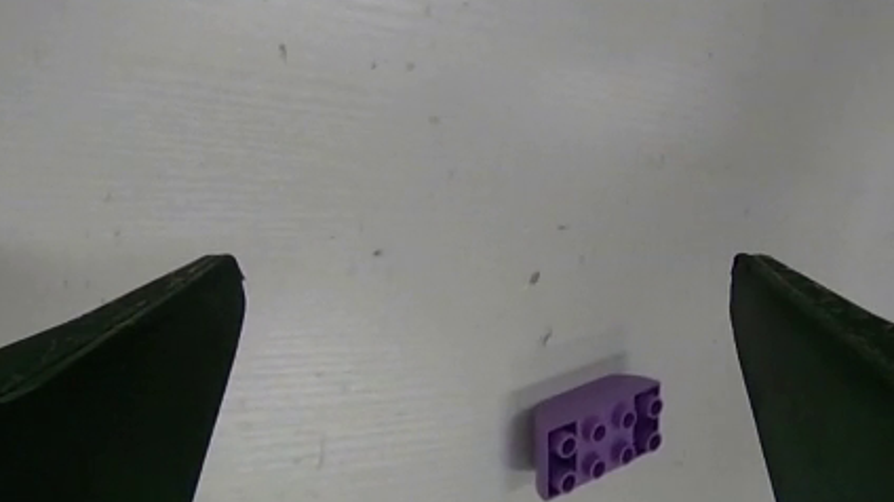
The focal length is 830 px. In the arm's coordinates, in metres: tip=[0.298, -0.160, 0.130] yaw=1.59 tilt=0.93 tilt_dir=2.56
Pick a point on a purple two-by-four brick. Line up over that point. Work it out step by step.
Purple two-by-four brick: at (593, 429)
Spot straight below the gripper: (247, 185)
Error right in the image ≈ 0.124 m
Error up in the image ≈ -0.108 m
Image right, in the arm's axes = (cos(yaw), sin(yaw)) = (cos(1.59), sin(1.59)) = (-0.019, 1.000)
Image up, in the arm's axes = (-sin(yaw), cos(yaw)) = (-1.000, -0.019)
Move = error right · image right + error up · image up = 0.124 · (-0.019, 1.000) + (-0.108) · (-1.000, -0.019) = (0.106, 0.126) m
Goal = tip + move = (0.298, -0.160) + (0.106, 0.126) = (0.404, -0.034) m
Distance to move = √(0.106² + 0.126²) = 0.165 m
Lined up before moving (within 0.02 m)? 0.165 ≥ 0.02, so no
